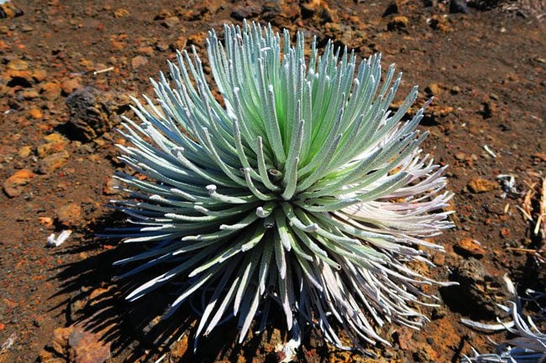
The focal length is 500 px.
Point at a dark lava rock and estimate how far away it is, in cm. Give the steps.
Position in the image: (475, 291)
Edge pixels: (450, 276), (505, 313)
Size in pixels = √((505 - 450)² + (313 - 276)²) = 66 px
Actual size ≈ 9.6 cm
Depth = focal length · actual size / size in pixels = 500 · 9.6 / 66 = 72.7 cm
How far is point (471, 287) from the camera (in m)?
0.726
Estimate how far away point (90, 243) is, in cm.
77.1
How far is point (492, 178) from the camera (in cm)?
91.0
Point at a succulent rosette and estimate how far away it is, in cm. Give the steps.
Position in the image: (282, 188)
Edge pixels: (136, 100), (441, 283)
Size in pixels = √((441 - 136)² + (283 - 100)²) = 356 px
Actual size ≈ 45.8 cm
Depth = focal length · actual size / size in pixels = 500 · 45.8 / 356 = 64.3 cm
